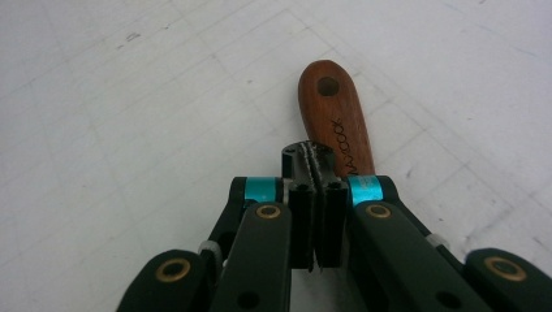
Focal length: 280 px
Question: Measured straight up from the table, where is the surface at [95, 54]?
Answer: Approximately 0.0 inches.

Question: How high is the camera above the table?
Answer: Approximately 4.2 inches.

